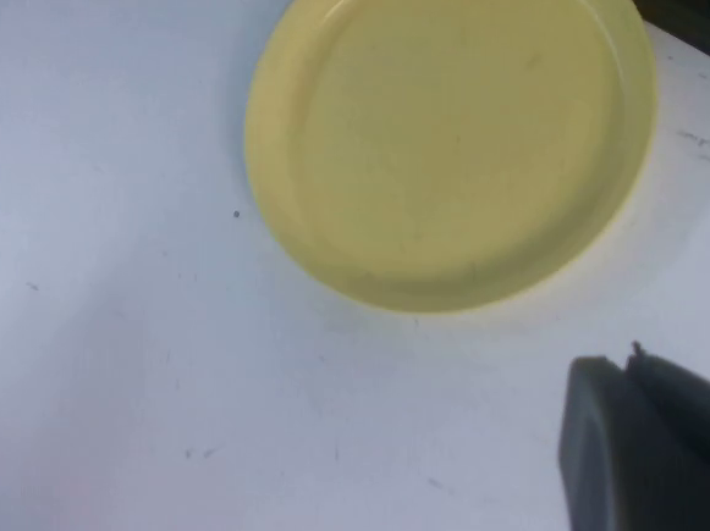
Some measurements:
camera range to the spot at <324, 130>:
0.39m
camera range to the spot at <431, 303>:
0.35m
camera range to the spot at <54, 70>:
0.46m
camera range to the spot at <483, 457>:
0.33m
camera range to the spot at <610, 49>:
0.35m
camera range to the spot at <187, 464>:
0.38m
